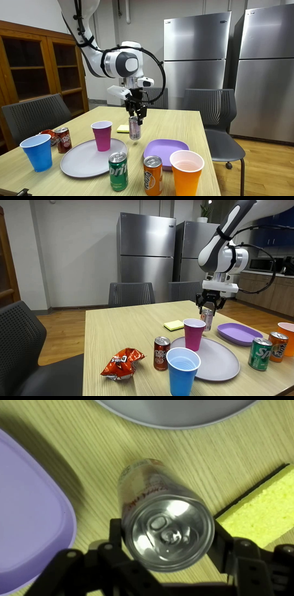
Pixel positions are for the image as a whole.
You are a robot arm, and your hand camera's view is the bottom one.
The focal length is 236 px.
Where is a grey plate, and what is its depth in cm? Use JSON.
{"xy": [178, 408], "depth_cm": 23.4}
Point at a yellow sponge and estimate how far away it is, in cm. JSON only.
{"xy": [268, 508], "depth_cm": 27.6}
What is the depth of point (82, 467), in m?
0.260
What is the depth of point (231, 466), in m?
0.270
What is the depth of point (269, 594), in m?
0.083
